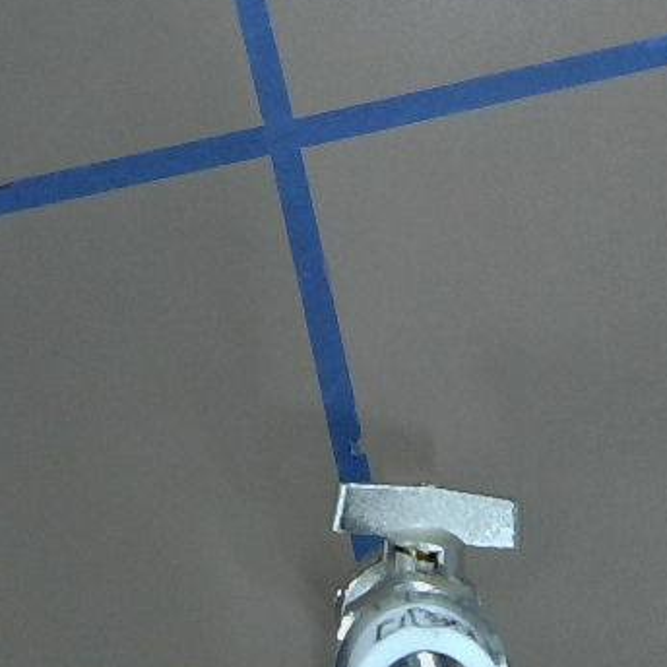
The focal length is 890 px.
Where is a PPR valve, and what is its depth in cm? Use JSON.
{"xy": [421, 650], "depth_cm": 18.4}
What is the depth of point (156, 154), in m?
0.291
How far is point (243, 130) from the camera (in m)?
0.291
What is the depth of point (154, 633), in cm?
27.8
